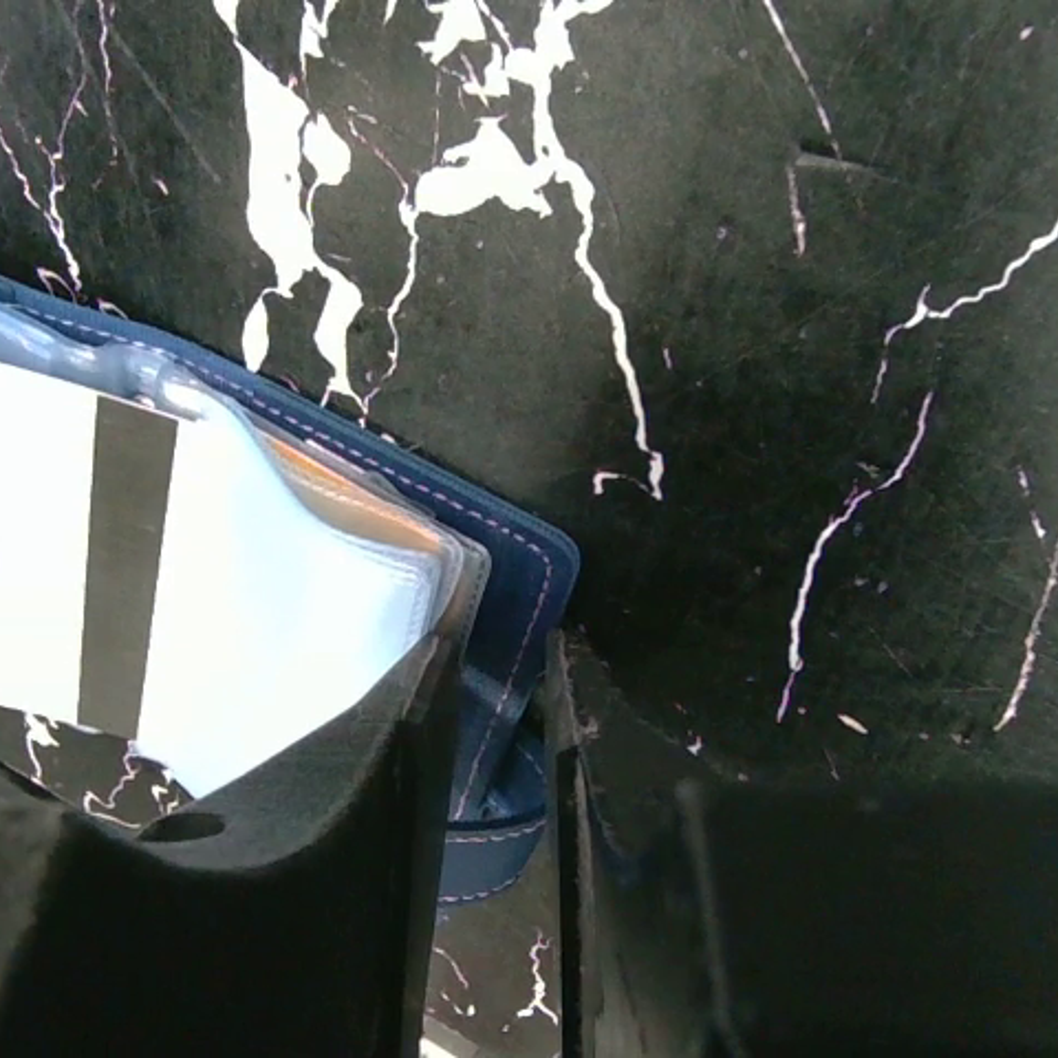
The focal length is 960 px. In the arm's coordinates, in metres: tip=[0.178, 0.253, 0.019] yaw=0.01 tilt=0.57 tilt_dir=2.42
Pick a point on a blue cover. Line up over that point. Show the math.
Blue cover: at (494, 810)
Spot straight below the gripper: (502, 643)
Error right in the picture ≈ -0.003 m
Error up in the picture ≈ -0.039 m
Picture right, in the arm's axes = (cos(yaw), sin(yaw)) = (cos(0.01), sin(0.01)) = (1.000, 0.010)
Picture up, in the arm's axes = (-sin(yaw), cos(yaw)) = (-0.010, 1.000)
Move = error right × picture right + error up × picture up = -0.003 × (1.000, 0.010) + (-0.039) × (-0.010, 1.000) = (-0.003, -0.039) m
Target = tip + move = (0.178, 0.253) + (-0.003, -0.039) = (0.175, 0.214) m
Length of the move = √((-0.003)² + (-0.039)²) = 0.039 m
Already lined up (within 0.02 m)? 0.039 ≥ 0.02, so no
